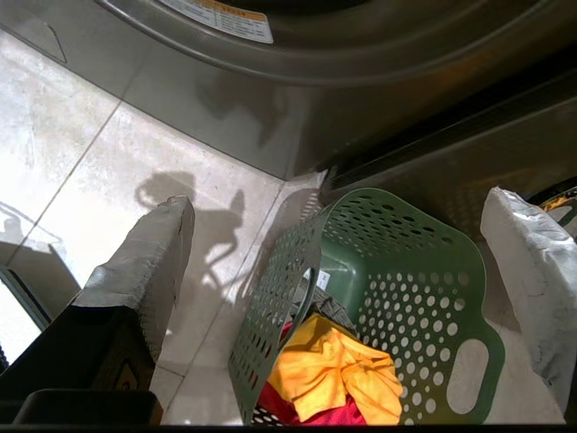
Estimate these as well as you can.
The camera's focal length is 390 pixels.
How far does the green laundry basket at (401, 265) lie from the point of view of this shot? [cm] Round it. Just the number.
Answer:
72
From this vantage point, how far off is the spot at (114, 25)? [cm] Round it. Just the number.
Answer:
47
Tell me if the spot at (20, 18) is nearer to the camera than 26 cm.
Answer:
no
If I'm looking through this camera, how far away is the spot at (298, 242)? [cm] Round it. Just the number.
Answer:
57
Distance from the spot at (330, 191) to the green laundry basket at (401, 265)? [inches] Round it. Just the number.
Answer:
8
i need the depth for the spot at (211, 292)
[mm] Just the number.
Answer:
746
